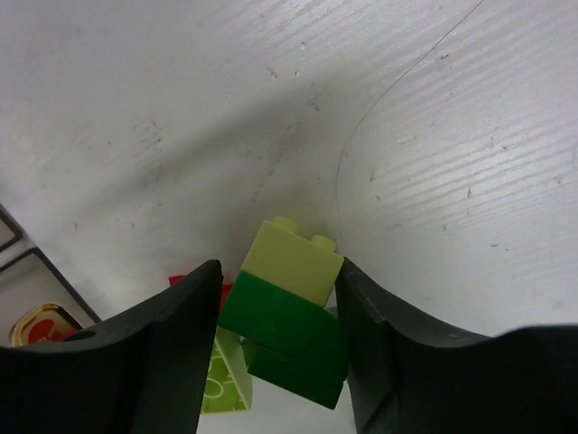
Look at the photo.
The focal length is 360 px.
the green brick at (262, 312) maximum length:
4.5 cm
the lime brick at (302, 266) - width:
2.0 cm
width of the green brick at (262, 312):
2.0 cm
